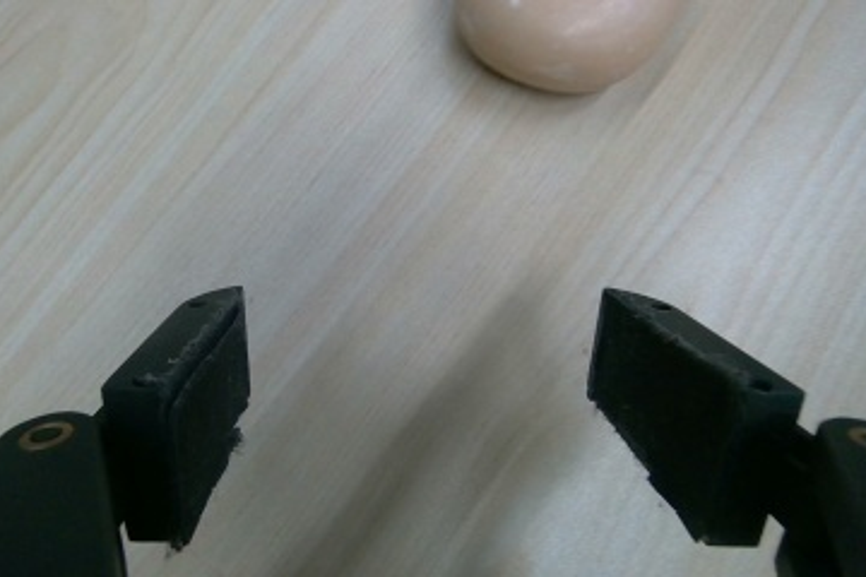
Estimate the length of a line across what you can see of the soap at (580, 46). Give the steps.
Physical span ~ 4.4 cm
Edge pixels: (470, 46), (657, 46)
Apparent span = 657 - 470 = 187 px
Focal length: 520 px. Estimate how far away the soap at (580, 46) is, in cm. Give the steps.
Depth = focal length * physical span / apparent span = 520 * 4.4 / 187 = 12.2 cm
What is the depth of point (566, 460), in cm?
12.2
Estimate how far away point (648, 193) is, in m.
0.133
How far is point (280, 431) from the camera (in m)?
0.126
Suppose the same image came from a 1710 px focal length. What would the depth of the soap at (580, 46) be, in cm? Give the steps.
Depth = focal length * physical span / apparent span = 1710 * 4.4 / 187 = 40.2 cm
